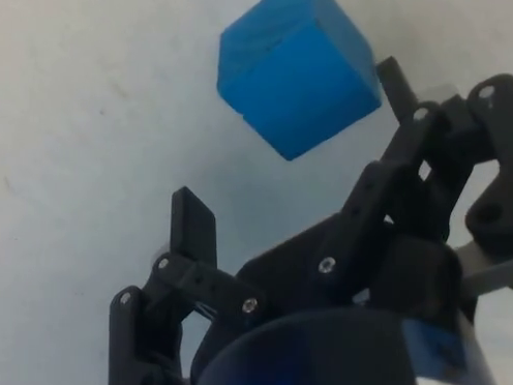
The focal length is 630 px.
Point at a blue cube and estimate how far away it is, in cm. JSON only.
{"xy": [298, 62], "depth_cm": 24.8}
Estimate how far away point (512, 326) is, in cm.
43.6
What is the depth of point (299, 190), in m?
0.360
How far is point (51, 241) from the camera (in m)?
0.401
